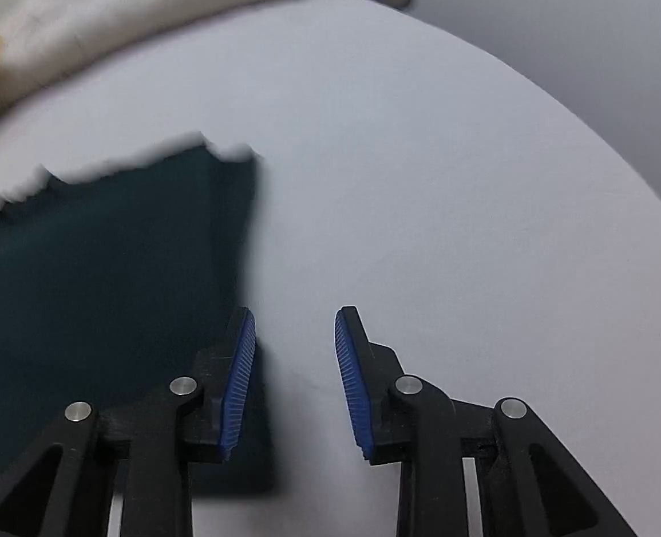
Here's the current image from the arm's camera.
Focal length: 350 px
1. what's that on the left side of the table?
Dark green-black folded cloth
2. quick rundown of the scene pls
A wrist view looks down on a white surface with a curved edge, with a dark piece of fabric lying on the left. Two black gripper fingers with blue ribbed pads come in from the bottom. There's something cream-colored at the top left and a plain grey area at the top right.
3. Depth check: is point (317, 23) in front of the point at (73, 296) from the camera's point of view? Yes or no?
No
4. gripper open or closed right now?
It's open, with a clear gap between the two fingers.
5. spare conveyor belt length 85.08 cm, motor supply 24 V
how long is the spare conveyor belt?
The spare conveyor belt is 85.08 cm long.
